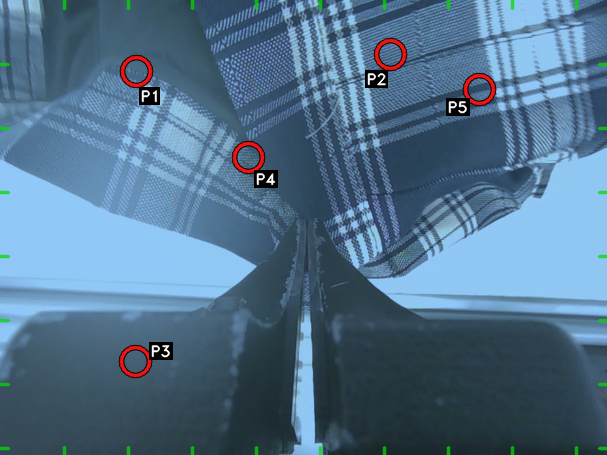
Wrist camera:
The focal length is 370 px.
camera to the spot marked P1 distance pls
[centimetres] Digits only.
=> 15.1
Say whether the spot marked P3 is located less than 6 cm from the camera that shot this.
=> yes
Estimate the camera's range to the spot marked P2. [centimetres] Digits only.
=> 15.3
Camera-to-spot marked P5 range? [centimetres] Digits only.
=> 15.5
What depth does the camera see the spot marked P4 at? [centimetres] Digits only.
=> 16.1
